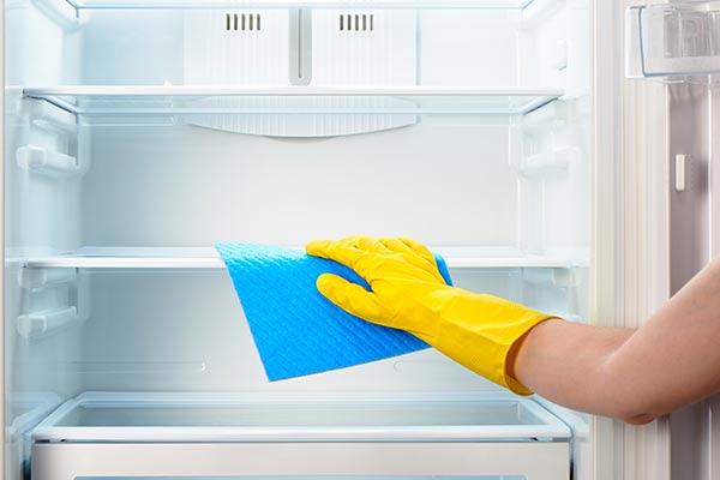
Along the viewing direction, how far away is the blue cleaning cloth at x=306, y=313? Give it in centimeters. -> The blue cleaning cloth at x=306, y=313 sits about 129 cm away.
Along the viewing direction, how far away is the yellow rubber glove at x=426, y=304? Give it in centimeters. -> The yellow rubber glove at x=426, y=304 sits about 125 cm away.
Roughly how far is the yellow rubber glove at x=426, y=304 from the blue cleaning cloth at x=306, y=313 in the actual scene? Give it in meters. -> Straight line: 0.12 m.
